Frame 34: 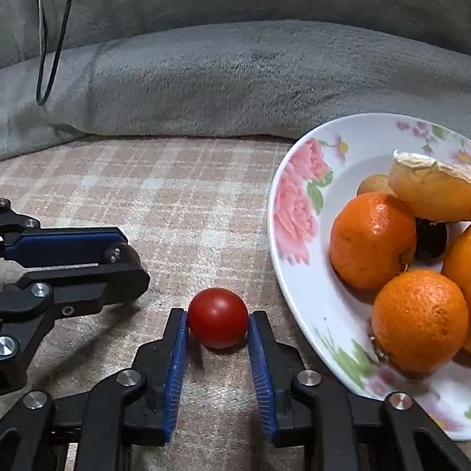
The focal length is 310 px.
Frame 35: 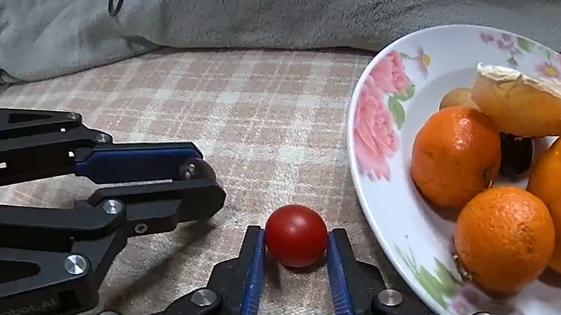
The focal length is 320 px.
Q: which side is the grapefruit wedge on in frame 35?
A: right
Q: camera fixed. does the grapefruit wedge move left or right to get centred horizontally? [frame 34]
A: left
